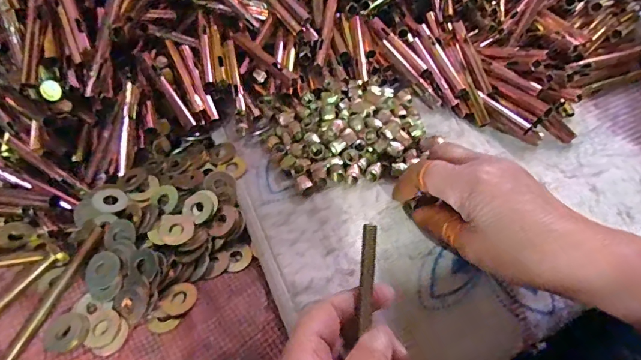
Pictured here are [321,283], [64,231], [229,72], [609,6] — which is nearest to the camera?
[321,283]

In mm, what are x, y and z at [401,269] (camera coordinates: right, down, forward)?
(57, 63, 283)

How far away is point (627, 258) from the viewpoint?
21.6 cm

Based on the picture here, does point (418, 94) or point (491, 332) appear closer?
point (491, 332)

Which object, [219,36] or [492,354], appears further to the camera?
[219,36]

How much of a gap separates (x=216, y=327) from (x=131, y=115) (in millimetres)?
180

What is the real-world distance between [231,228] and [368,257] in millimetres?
116

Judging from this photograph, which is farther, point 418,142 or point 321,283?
point 418,142

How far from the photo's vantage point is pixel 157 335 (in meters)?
0.262

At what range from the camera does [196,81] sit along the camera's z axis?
368 mm

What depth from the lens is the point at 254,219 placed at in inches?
12.02

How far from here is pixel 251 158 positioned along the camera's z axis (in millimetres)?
344

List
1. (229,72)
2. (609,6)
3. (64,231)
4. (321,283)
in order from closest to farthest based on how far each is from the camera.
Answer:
(321,283) → (64,231) → (229,72) → (609,6)

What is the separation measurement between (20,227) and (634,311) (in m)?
0.409

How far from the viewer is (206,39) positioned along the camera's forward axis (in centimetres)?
38.1

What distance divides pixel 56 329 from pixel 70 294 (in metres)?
0.023

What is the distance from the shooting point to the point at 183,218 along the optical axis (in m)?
0.302

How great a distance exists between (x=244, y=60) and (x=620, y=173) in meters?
0.348

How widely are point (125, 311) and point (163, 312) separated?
2.6 cm

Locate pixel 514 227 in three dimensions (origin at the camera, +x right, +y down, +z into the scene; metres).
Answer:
(0.115, 0.028, 0.239)

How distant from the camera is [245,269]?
0.956 ft

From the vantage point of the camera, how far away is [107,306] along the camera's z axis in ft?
0.898

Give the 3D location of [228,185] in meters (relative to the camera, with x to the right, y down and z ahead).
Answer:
(-0.073, 0.004, 0.321)
